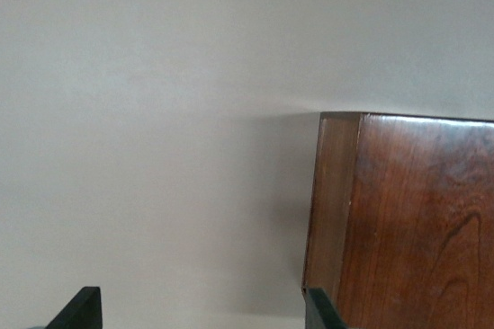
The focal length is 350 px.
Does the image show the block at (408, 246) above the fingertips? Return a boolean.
True

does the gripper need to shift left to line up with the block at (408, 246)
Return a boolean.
False

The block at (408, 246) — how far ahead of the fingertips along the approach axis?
10.8 inches

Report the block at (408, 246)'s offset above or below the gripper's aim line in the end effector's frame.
Down by 2.1 inches

